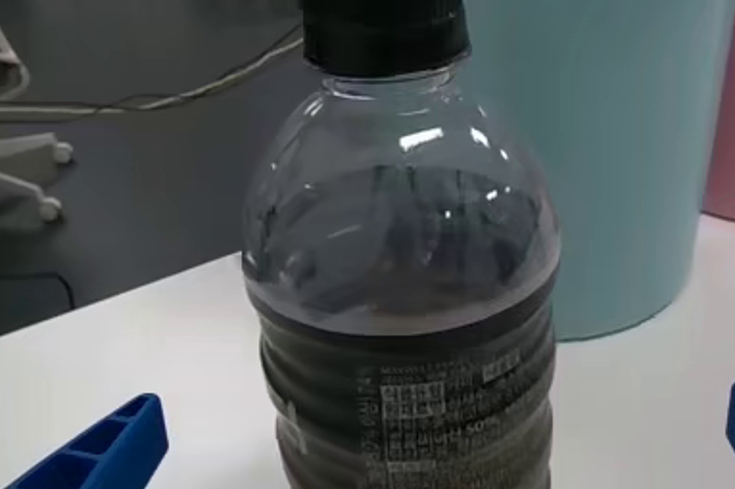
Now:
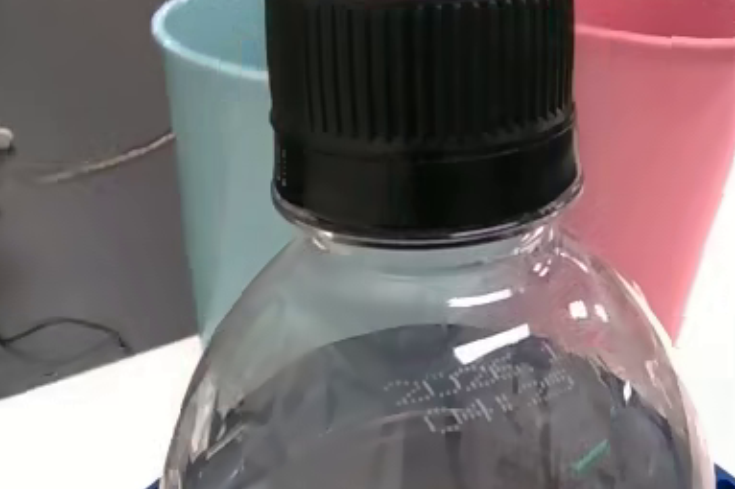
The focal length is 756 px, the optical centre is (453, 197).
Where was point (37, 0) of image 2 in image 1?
[79, 26]
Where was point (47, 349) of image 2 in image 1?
hidden
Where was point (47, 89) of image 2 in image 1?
[98, 104]
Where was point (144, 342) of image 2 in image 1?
hidden
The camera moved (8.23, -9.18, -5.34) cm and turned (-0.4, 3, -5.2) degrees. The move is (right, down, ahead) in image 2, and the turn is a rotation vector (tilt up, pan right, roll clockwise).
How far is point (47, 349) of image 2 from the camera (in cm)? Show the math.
Same point in image 1: hidden, so can't triangulate
Estimated depth ≈ 163.3 cm
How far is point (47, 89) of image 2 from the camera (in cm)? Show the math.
Same point in image 1: (98, 104)
Lens distortion: small
Corrected for the turn = (98, 104) rotated by (0.4, -3, 5.2) degrees = (59, 62)
Shift in y = 62 - 89 = -27 px
Pixels from centre = 62 - 197 = -135 px
Depth = (focal length × move down - pixels from centre × move ahead) / shift = (756 × (-9.18) - (-135) × (-5.34)) / (-27) = (-6940.08 - 720.9) / (-27) = -7660.98 / (-27) = 283.7 cm
